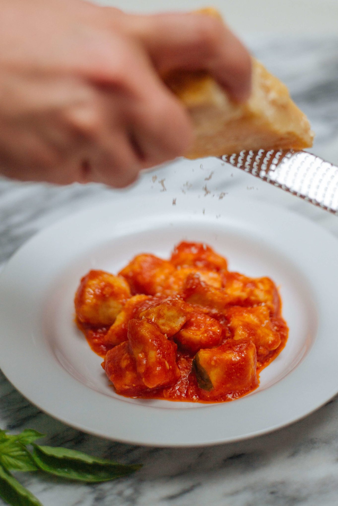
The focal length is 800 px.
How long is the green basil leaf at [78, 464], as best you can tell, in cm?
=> 6.3 cm
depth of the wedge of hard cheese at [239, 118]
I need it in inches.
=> 18.3 in
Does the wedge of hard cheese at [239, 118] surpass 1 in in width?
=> Yes
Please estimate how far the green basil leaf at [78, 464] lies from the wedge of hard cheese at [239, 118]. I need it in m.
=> 0.225 m
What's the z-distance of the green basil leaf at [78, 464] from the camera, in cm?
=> 47.1 cm
